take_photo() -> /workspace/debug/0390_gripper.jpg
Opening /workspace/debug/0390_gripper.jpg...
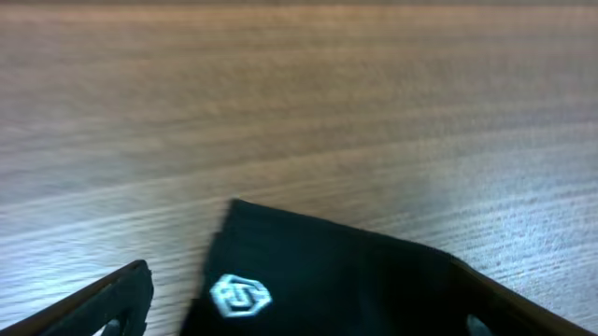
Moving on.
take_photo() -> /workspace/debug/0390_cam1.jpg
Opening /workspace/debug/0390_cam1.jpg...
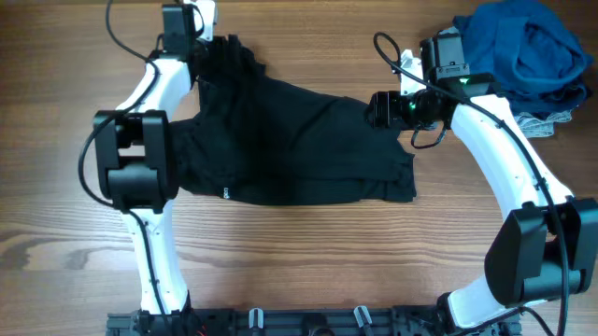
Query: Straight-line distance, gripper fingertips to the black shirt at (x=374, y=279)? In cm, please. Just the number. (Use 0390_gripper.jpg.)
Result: 6.1
